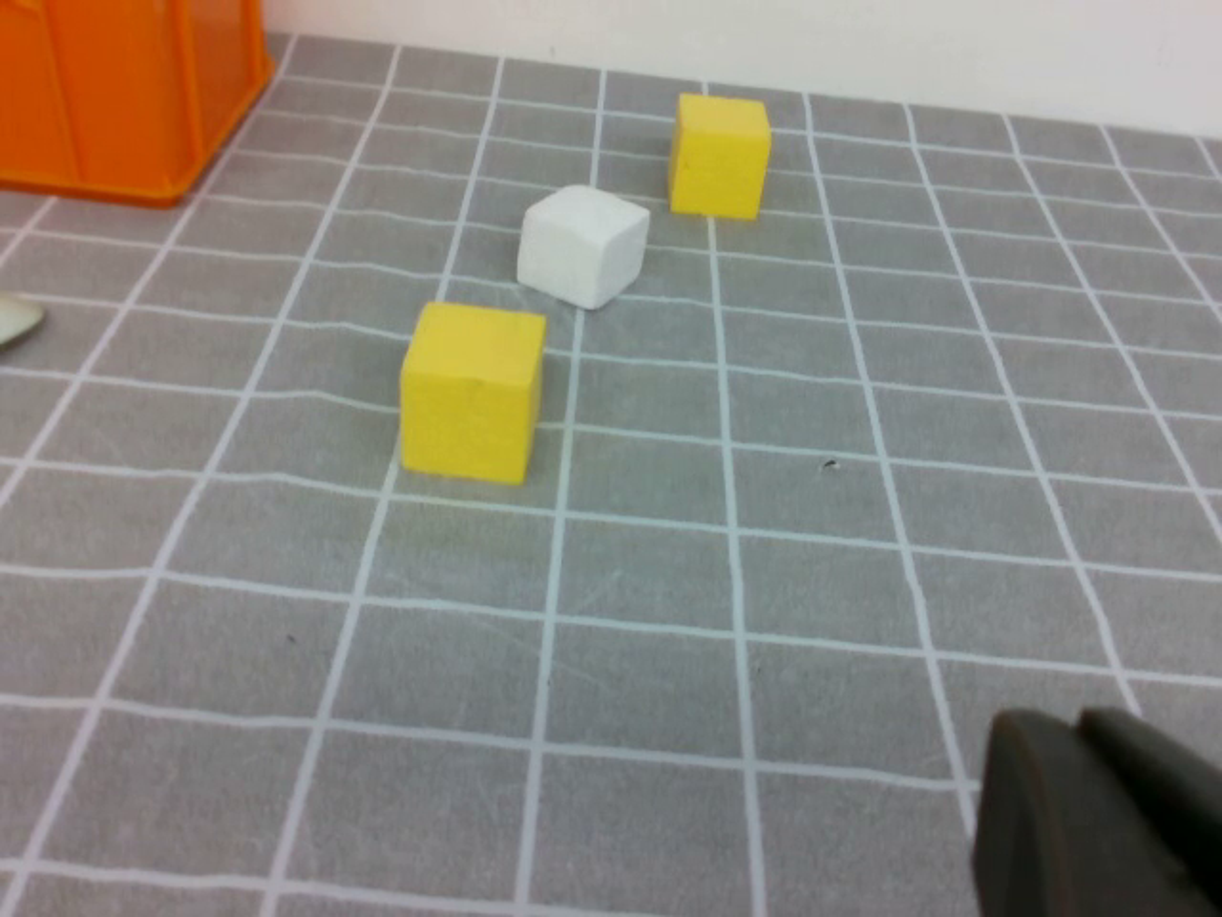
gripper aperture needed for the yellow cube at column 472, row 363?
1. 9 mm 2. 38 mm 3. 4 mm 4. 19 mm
2
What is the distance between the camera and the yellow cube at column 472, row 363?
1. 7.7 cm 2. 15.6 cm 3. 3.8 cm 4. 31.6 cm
4
